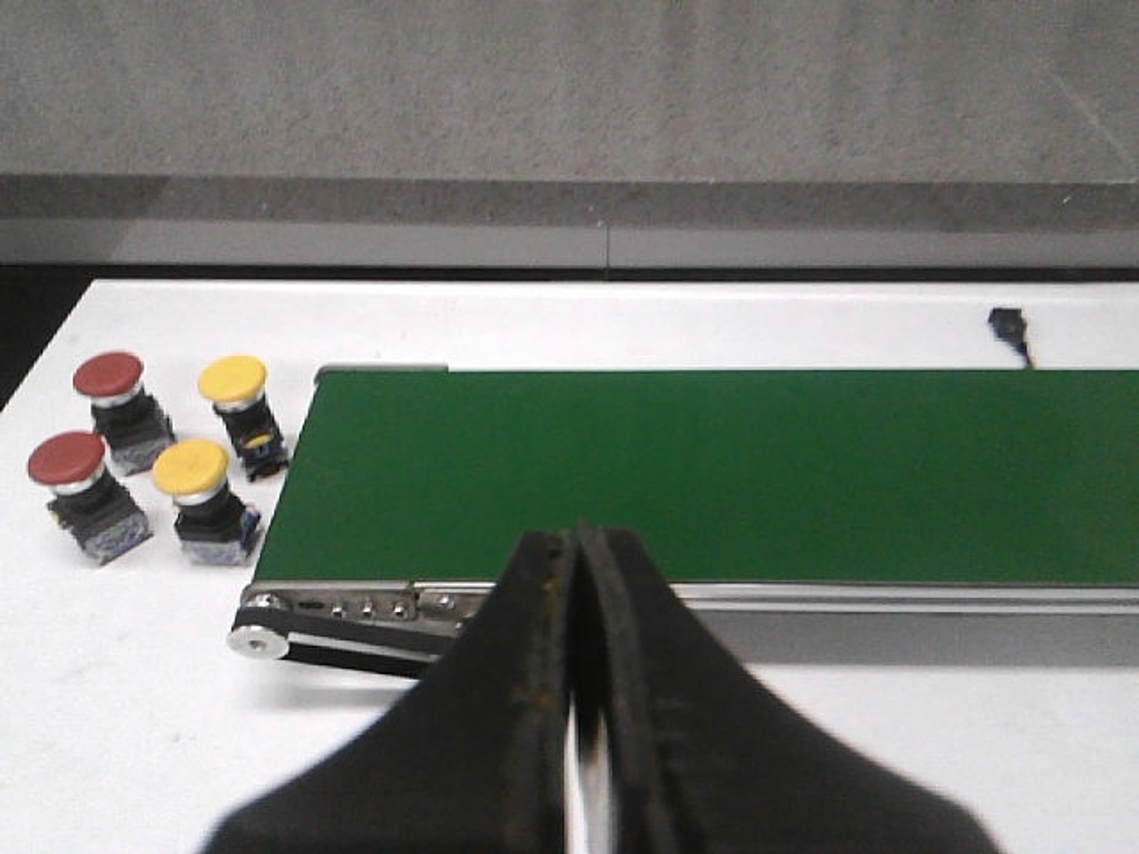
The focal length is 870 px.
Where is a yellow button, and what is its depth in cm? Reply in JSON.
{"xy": [235, 378], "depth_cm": 50.7}
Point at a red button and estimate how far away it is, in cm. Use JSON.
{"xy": [109, 374], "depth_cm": 51.0}
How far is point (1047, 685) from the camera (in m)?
0.440
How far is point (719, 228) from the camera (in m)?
0.655
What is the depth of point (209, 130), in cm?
68.4
